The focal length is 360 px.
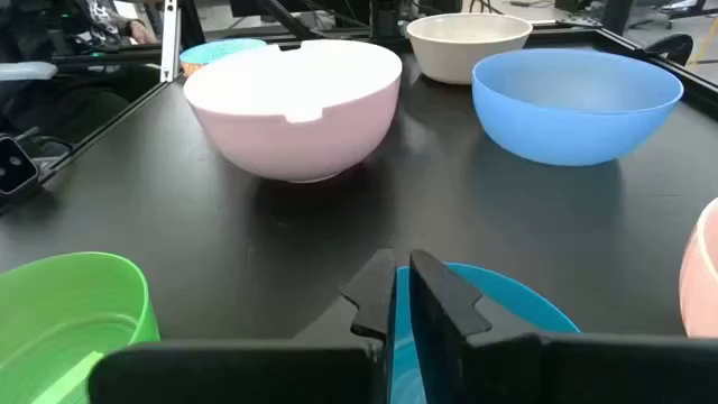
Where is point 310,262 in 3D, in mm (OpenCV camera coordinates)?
(-38, 45, 279)

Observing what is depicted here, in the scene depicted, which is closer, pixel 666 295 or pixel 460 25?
pixel 666 295

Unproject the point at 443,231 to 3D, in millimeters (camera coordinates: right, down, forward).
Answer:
(69, 23, 299)

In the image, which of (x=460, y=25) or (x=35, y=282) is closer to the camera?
(x=35, y=282)

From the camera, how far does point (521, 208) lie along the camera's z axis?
0.316 meters

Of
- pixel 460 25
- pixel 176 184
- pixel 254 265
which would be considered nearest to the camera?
pixel 254 265

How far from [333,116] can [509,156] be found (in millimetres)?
210

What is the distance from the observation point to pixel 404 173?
0.365 meters

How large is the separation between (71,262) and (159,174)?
178 mm

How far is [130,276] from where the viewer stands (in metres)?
0.207

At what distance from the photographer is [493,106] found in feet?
1.135

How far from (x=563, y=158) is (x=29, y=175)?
0.524 m

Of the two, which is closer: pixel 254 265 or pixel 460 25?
pixel 254 265

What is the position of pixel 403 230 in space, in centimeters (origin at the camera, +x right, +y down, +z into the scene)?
(3.6, 2.2, 30.2)

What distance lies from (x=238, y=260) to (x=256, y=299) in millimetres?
42

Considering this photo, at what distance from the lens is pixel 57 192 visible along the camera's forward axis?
364 millimetres

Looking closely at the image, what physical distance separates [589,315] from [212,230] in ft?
0.951

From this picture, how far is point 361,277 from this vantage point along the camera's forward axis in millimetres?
83

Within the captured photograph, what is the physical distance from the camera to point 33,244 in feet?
1.002

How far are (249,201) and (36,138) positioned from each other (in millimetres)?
283

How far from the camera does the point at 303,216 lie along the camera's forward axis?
0.320 m

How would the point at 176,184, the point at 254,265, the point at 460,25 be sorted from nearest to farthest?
the point at 254,265
the point at 176,184
the point at 460,25

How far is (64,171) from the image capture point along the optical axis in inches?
15.61
